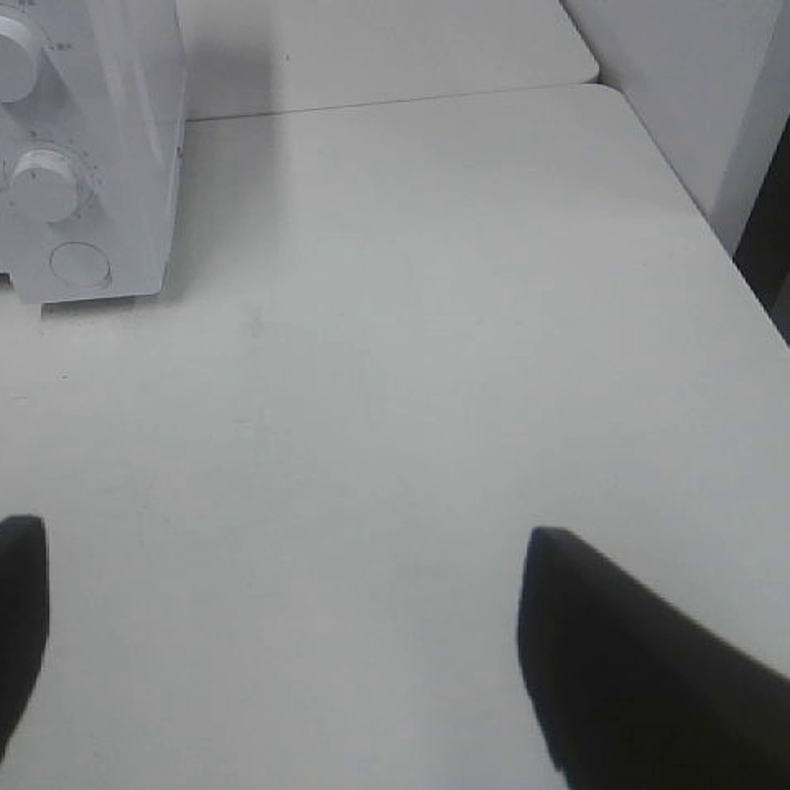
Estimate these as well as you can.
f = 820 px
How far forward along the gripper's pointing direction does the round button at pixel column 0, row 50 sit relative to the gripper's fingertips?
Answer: Around 0.317 m forward.
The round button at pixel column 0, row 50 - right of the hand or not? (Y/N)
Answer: N.
